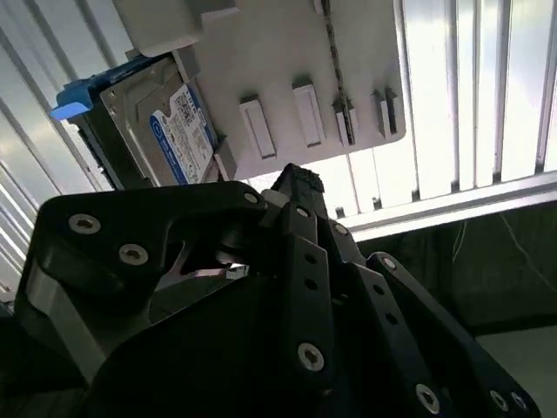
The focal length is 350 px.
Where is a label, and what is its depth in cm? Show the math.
Location: (183, 132)
Edge pixels: (170, 105), (203, 174)
Apparent size = √((203 - 170)² + (174 - 105)²) = 76 px
True size ≈ 5.4 cm
Depth = focal length × true size / apparent size = 350 × 5.4 / 76 = 24.9 cm
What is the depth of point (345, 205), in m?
0.36
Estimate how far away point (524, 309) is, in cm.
152.7
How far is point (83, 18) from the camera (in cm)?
27.3
